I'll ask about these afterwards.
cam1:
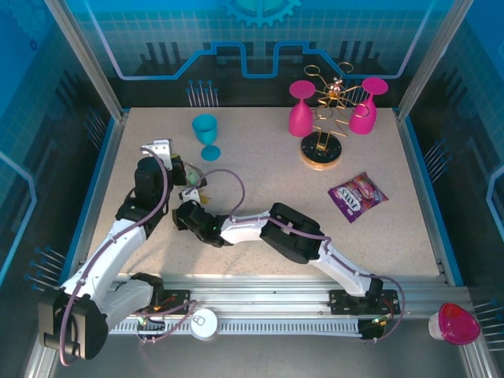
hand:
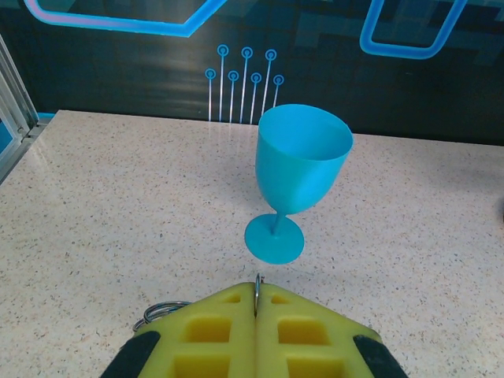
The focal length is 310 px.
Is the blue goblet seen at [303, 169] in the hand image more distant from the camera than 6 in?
Yes

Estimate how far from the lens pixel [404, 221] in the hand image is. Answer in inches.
16.9 in

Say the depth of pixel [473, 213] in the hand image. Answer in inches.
17.8 in

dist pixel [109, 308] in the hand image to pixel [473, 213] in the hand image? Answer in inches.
19.8 in

